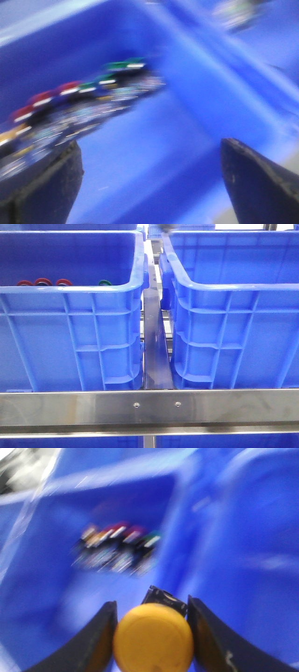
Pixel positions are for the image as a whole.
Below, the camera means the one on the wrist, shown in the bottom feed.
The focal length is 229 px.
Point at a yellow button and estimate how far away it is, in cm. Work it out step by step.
Location: (153, 637)
Edge pixels: (113, 637), (192, 637)
Size in the image = 192 - 113 = 79 px
Real size: about 3.5 cm
Depth = focal length * real size / size in the image = 229 * 3.5 / 79 = 10.1 cm
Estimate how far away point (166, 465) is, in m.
0.301
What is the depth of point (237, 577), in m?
0.266
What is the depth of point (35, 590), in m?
0.561
